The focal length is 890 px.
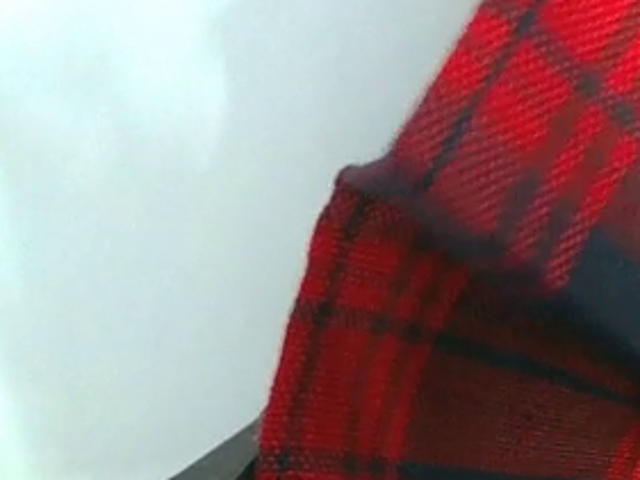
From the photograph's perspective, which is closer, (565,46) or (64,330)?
(565,46)

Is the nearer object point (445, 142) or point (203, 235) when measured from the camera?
point (445, 142)

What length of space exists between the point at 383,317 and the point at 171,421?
0.044 metres

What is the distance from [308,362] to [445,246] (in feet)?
0.080

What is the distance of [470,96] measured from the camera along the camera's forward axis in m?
0.119

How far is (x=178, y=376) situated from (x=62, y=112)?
4.2 cm

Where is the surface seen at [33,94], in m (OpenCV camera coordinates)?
(-0.039, -0.020, 0.137)

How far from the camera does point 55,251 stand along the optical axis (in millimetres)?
141

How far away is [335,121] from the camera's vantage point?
13.8 centimetres

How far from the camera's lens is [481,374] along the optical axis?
129 mm

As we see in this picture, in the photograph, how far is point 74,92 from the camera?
137mm

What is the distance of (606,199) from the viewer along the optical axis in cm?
12.2

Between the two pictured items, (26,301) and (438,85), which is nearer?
(438,85)

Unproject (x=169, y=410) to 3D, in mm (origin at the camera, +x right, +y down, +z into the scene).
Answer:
(-24, 27, 146)

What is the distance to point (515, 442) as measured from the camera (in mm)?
133

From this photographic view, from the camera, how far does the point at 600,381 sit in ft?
0.434

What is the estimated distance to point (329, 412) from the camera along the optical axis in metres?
0.123

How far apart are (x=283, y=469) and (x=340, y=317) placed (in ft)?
0.072

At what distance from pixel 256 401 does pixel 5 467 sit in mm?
40

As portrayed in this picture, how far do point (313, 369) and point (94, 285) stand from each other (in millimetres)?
39

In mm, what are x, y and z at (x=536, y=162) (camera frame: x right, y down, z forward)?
(29, -11, 120)
